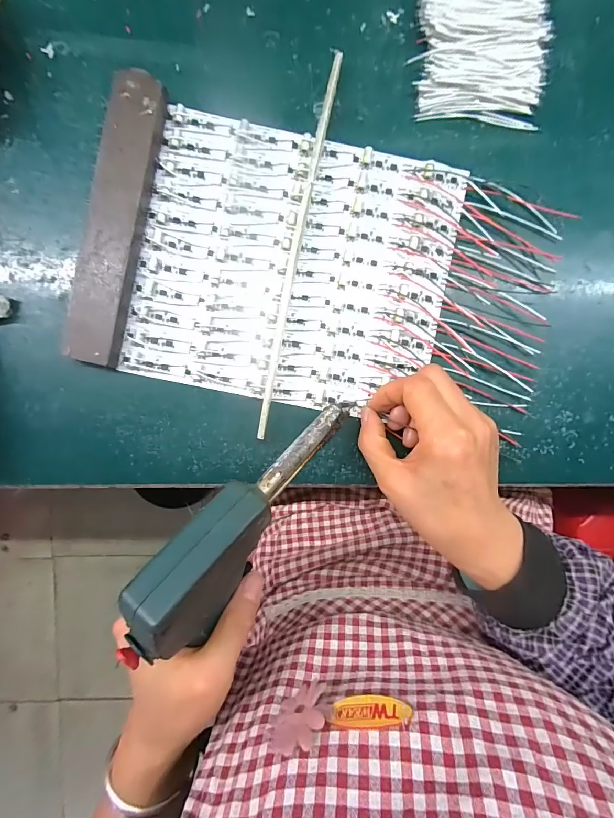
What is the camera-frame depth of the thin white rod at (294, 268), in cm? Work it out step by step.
Edge pixels: (338, 51), (257, 438)
Real size across the view ~ 29.0 cm
Apparent size = sqrt((338 - 257)**2 + (438 - 51)**2) = 395 px
Focal length ~ 370 px
Depth = focal length * real size / apparent size = 370 * 29.0 / 395 = 27.2 cm
